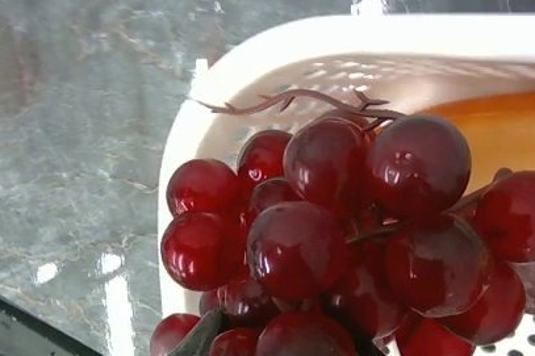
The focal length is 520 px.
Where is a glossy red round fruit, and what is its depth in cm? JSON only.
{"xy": [421, 159], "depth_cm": 11.6}
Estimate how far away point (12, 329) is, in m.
0.498
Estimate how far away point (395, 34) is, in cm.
12.4
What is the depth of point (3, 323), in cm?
50.4
